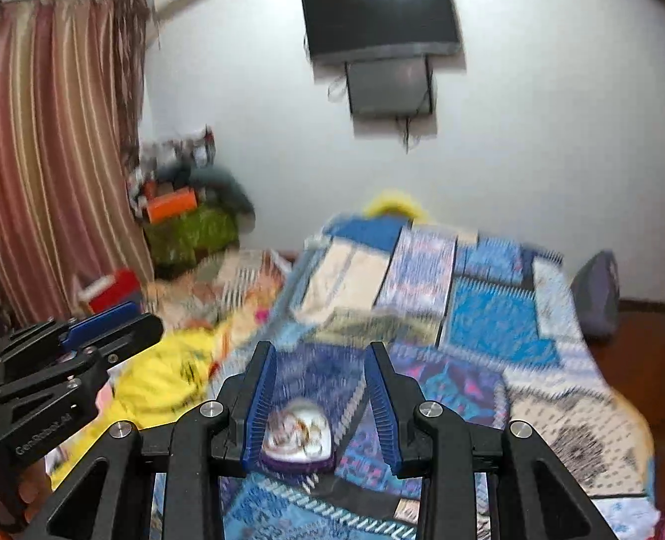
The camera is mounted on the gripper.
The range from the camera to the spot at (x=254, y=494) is 26.8 centimetres.
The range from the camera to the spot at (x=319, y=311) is 67.8 centimetres.
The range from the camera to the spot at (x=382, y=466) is 30.7 centimetres.
